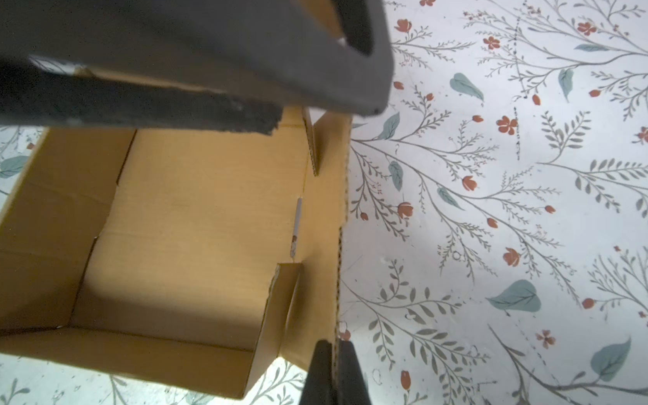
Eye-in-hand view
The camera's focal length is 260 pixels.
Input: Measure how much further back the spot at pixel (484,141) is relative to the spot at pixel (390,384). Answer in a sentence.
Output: The spot at pixel (484,141) is more remote from the camera than the spot at pixel (390,384) by 4.8 centimetres.
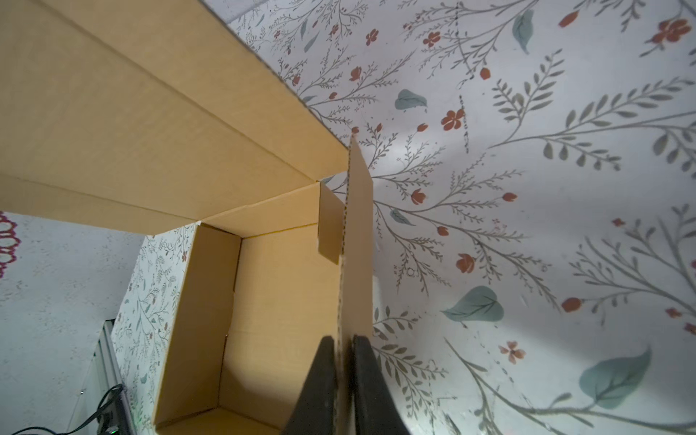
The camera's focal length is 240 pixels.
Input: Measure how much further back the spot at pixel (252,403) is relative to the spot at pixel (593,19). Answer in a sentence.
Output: The spot at pixel (252,403) is more remote from the camera than the spot at pixel (593,19) by 5.7 centimetres.
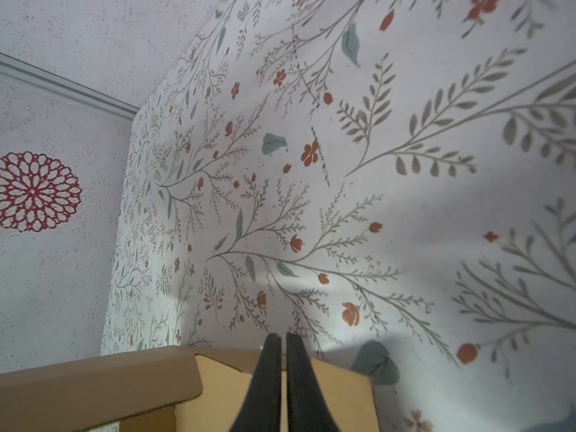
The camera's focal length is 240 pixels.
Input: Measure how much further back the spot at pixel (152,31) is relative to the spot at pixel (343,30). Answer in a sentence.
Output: The spot at pixel (152,31) is more remote from the camera than the spot at pixel (343,30) by 25.5 centimetres.
